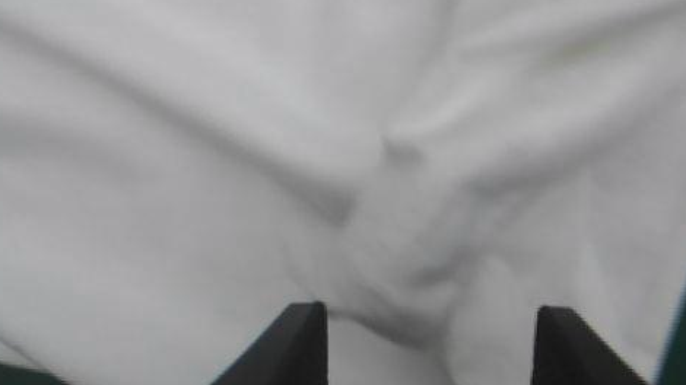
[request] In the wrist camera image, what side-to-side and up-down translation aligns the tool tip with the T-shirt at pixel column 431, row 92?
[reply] 0.001 m right, then 0.028 m up
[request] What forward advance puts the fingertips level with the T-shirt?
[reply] 0.071 m
